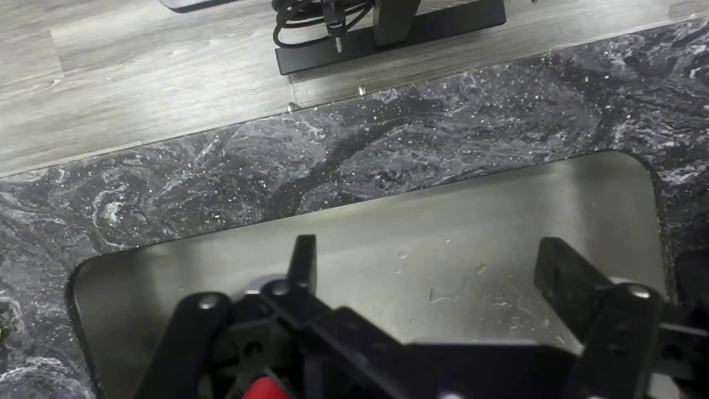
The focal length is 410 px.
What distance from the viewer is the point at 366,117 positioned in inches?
12.87

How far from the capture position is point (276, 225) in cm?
48.9

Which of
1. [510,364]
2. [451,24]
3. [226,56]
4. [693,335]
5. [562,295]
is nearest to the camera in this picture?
[510,364]

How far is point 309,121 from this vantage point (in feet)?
1.083

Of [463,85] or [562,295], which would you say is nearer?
[562,295]

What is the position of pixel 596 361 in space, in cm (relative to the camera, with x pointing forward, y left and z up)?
(7.9, -4.7, -3.1)

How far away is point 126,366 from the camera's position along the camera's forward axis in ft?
1.463

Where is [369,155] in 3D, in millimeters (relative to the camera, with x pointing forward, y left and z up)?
(332, -12, 37)

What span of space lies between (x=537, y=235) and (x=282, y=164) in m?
0.316

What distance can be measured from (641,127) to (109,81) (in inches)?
53.04

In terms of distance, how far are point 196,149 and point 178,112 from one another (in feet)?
3.240

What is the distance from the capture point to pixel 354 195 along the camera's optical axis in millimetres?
338

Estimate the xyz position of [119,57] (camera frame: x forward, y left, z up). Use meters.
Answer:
(1.205, 0.695, 0.425)

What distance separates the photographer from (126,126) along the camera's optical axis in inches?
48.73

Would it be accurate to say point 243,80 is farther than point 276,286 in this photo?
Yes

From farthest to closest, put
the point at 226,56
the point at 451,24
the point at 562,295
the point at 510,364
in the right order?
1. the point at 226,56
2. the point at 451,24
3. the point at 562,295
4. the point at 510,364

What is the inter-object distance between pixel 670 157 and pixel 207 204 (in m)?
0.378

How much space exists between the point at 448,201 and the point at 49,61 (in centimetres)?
133.9

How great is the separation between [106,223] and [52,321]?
11.3 centimetres

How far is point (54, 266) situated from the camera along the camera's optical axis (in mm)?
362

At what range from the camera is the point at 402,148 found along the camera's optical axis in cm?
33.0

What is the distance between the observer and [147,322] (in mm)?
499

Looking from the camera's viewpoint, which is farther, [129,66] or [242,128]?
[129,66]
